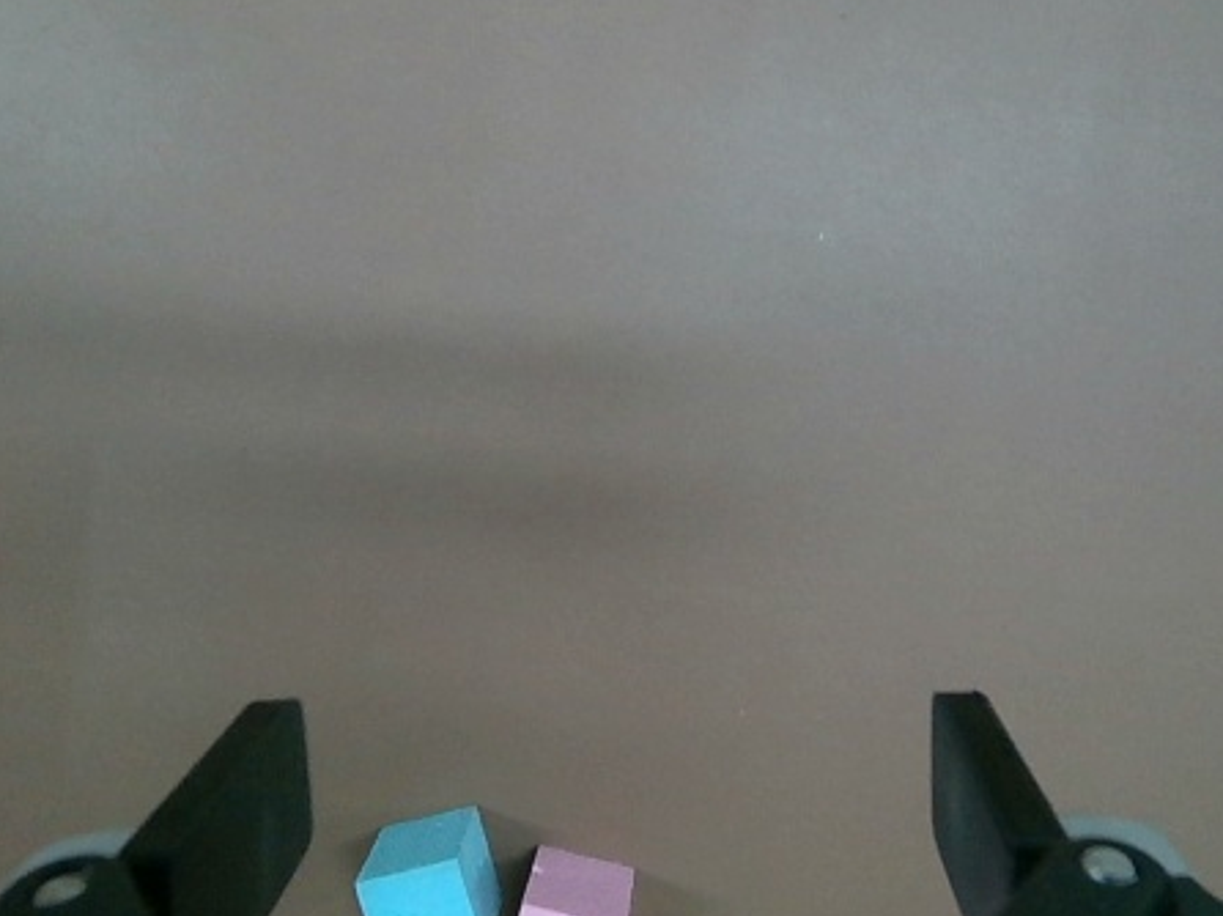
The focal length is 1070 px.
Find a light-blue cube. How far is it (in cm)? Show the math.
Position in the image: (426, 887)
Edges: (363, 911), (496, 878)
Size in pixels = √((496 - 363)² + (911 - 878)²) = 137 px
True size ≈ 7.4 cm
Depth = focal length · true size / size in pixels = 1070 · 7.4 / 137 = 57.8 cm
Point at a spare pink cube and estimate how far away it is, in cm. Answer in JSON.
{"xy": [577, 914], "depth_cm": 58.5}
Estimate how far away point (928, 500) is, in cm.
61.1
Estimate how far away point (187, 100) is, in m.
0.605
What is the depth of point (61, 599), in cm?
62.9
